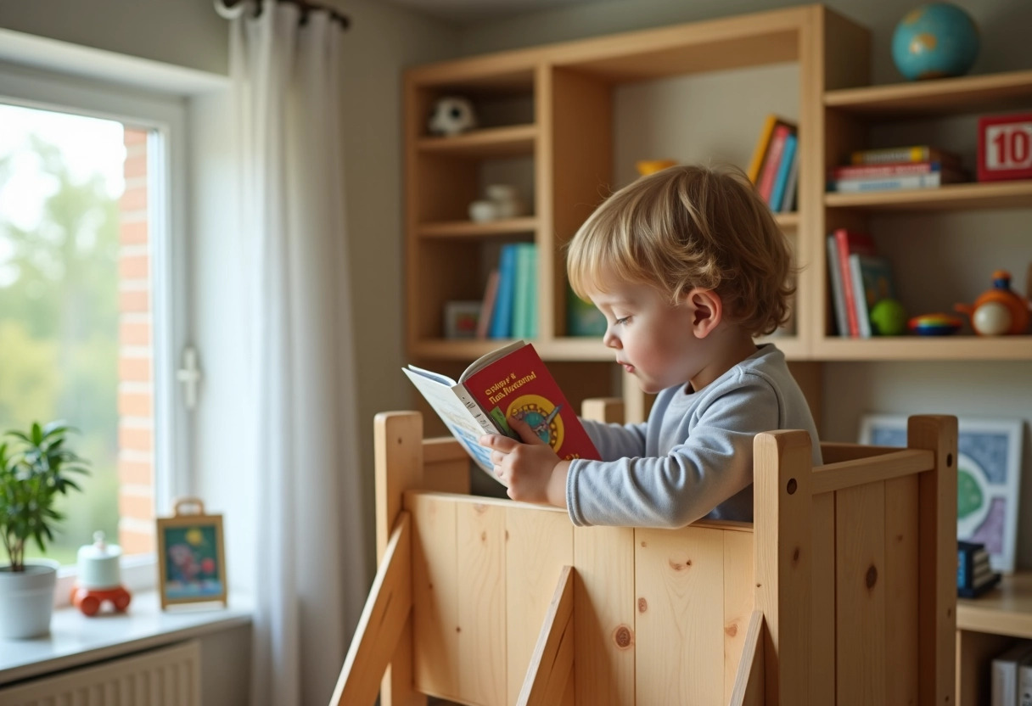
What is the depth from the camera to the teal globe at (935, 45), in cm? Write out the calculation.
Edge pixels: (891, 41), (980, 40)
True span across the view ≈ 19.9 cm
Span in pixels = √((980 − 891)² + (41 − 40)²) = 89 px
Focal length ≈ 1040 px
Depth = focal length × true span ÷ span in pixels = 1040 × 19.9 ÷ 89 = 232.5 cm
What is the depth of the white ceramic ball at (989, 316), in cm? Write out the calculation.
Edge pixels: (971, 318), (1011, 318)
True span across the view ≈ 8.6 cm
Span in pixels = 1011 − 971 = 40 px
Depth = focal length × true span ÷ span in pixels = 1040 × 8.6 ÷ 40 = 223.6 cm
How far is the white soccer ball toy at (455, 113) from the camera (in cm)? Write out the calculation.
Edge pixels: (429, 119), (476, 119)
True span across the view ≈ 13.7 cm
Span in pixels = 476 − 429 = 47 px
Depth = focal length × true span ÷ span in pixels = 1040 × 13.7 ÷ 47 = 303.1 cm
